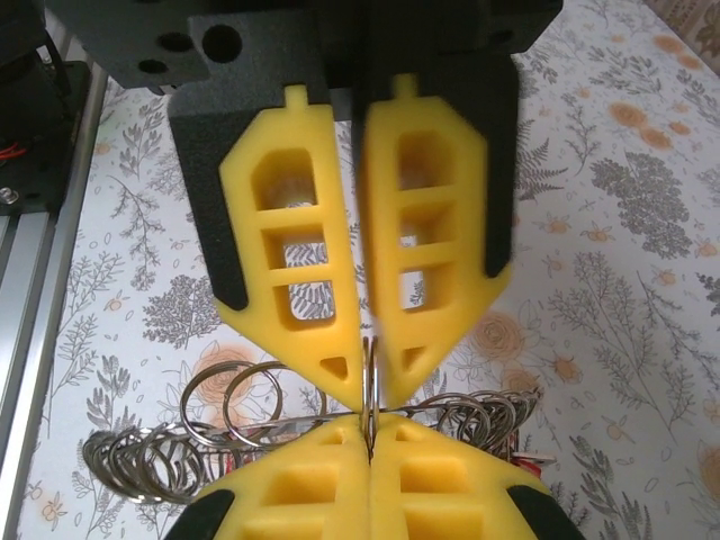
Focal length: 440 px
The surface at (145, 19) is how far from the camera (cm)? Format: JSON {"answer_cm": 7.4}
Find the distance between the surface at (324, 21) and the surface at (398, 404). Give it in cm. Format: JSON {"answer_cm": 7.7}
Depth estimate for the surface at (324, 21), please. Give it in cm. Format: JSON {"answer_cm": 7.9}
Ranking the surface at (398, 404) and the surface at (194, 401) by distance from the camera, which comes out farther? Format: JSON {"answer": "surface at (194, 401)"}
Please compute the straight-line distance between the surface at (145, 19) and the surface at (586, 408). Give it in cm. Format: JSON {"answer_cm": 32.5}
